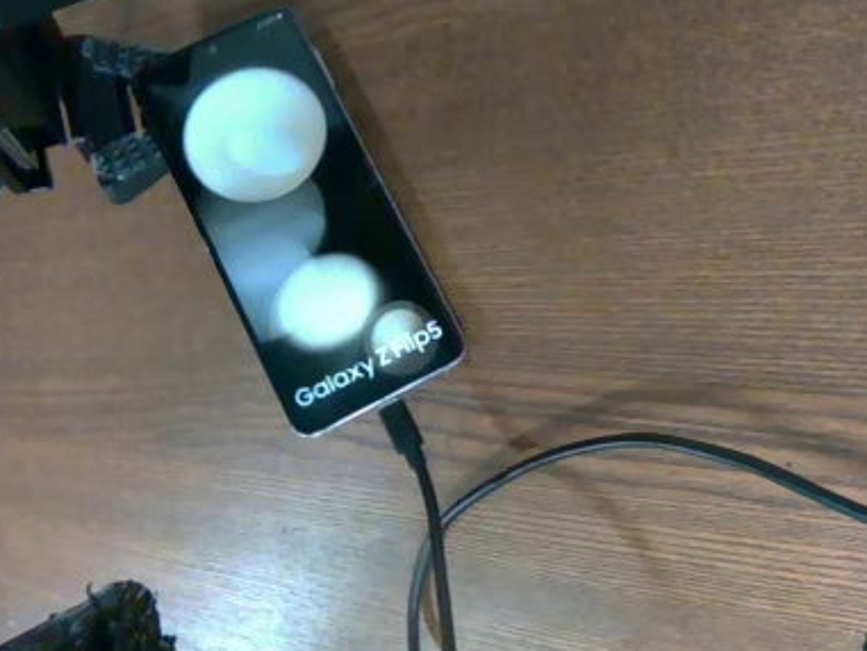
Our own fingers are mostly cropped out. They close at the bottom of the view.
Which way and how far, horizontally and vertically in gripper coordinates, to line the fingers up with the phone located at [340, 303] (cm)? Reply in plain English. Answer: You'd move 7.1 cm left and 2.7 cm down.
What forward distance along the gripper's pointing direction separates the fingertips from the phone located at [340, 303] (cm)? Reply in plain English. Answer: 19.1 cm more.
